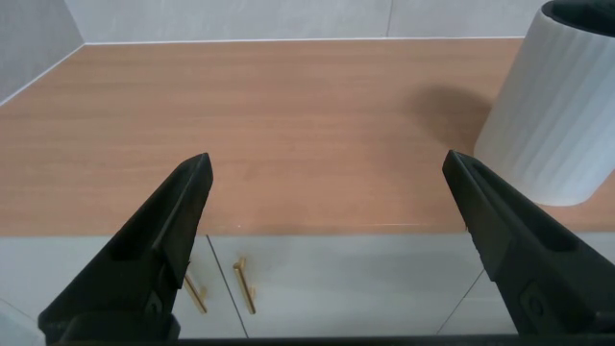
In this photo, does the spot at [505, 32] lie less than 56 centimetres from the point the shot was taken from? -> No
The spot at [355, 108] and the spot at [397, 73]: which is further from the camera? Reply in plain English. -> I think the spot at [397, 73].
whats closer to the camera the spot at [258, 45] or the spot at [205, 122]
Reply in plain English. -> That would be the spot at [205, 122].
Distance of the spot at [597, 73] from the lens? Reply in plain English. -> 29.1 centimetres from the camera.
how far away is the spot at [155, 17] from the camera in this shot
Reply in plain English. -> I'd estimate 75.9 centimetres.
